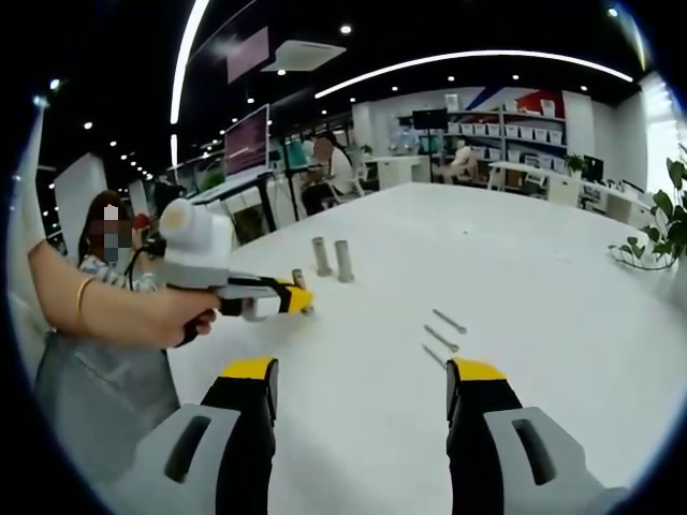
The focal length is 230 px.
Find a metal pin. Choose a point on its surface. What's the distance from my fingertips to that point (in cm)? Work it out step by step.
Where the fingertips would meet: at (361, 365), depth ≈ 12.5 cm
Metal pin: at (341, 246), depth ≈ 33.3 cm
Ahead = object depth - fingertip depth = 33.3 - 12.5 = 20.8 cm
Right of the fingertips ≈ -2.3 cm
Down from the fingertips ≈ -8.4 cm
Distance = √(ahead² + right² + down²) = √(20.8² + (-2.3)² + (-8.4)²) = 22.5 cm
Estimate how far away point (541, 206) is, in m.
0.629
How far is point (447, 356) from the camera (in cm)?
20.5
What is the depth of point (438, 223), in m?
0.542
